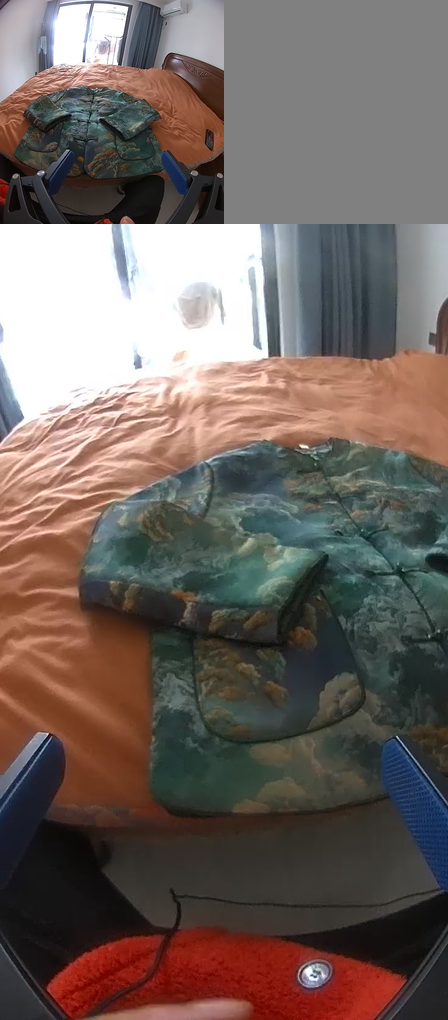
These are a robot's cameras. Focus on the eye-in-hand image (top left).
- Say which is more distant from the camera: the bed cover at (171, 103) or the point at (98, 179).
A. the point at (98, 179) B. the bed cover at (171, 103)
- B
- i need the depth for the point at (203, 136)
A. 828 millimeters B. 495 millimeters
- B
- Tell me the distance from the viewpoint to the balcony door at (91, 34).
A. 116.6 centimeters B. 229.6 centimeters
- B
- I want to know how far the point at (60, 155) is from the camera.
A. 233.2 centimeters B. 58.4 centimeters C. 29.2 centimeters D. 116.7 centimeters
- C
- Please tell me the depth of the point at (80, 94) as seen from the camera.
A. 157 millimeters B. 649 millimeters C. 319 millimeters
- B
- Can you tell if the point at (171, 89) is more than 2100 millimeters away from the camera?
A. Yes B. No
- B
